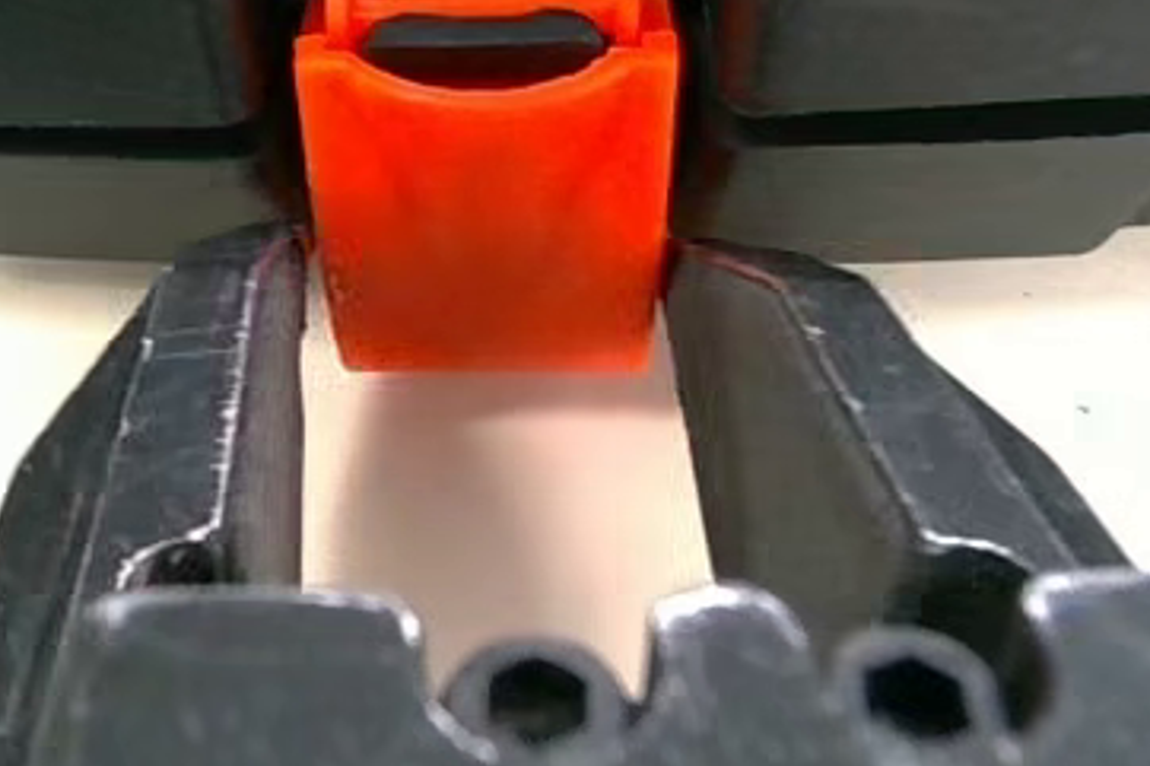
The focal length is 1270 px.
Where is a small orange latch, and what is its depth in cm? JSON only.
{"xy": [487, 195], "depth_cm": 9.0}
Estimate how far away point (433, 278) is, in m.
0.097
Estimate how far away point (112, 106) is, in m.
0.093
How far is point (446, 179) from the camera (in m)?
0.089
